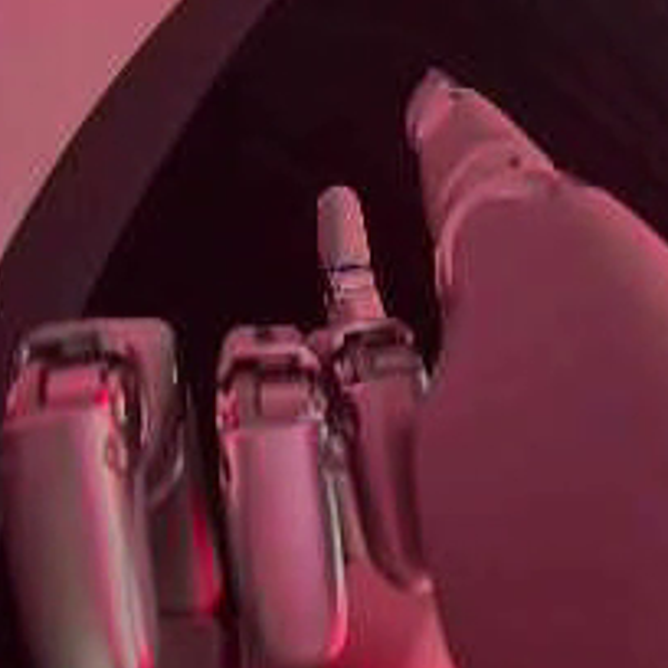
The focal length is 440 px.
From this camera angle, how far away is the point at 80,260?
0.933 ft

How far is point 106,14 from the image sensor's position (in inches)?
7.61

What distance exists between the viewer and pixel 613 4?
36.43 inches

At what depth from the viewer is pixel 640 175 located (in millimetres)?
800

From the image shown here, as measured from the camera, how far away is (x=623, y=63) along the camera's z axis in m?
0.875

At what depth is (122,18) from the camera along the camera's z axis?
0.207 m

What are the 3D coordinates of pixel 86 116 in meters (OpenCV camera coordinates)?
(-0.143, -0.091, 0.223)

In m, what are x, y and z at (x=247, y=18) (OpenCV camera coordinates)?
(-0.090, -0.224, 0.365)

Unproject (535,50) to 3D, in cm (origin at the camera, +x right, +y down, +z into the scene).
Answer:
(42.5, -50.9, 82.3)

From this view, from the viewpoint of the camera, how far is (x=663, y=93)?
0.881 m

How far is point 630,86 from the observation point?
86.0 cm

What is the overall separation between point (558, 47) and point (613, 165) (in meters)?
0.268

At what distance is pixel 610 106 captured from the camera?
0.829m
